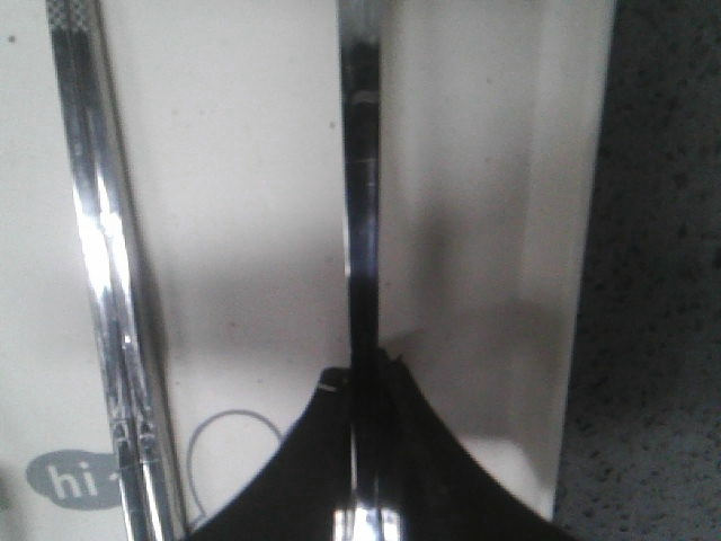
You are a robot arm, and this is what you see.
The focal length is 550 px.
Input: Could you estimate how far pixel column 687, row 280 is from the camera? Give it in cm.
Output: 12.2
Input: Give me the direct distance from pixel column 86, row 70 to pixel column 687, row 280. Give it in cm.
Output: 13.3
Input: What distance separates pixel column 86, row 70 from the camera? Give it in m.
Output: 0.111
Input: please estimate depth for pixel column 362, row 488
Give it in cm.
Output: 12.2
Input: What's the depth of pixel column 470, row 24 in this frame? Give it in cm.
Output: 10.8
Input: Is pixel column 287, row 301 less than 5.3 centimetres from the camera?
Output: no
